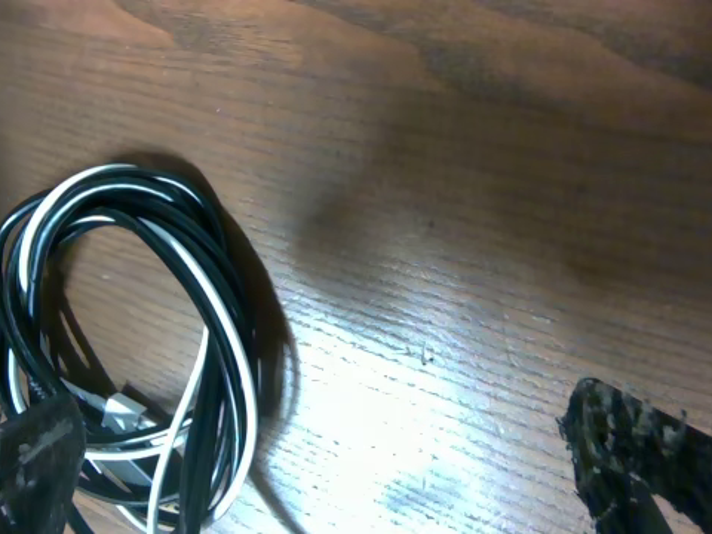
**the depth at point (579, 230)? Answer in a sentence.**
Looking through the camera, point (579, 230) is about 128 mm away.

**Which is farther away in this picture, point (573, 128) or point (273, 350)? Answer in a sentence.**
In terms of distance to the camera, between point (573, 128) and point (273, 350) the larger belongs to point (273, 350).

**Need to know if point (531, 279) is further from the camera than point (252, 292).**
no

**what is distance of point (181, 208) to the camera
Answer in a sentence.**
The depth of point (181, 208) is 146 mm.

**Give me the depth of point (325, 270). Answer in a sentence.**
The distance between the camera and point (325, 270) comes out to 146 mm.

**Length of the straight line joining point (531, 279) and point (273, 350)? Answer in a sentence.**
From point (531, 279) to point (273, 350) it is 79 mm.

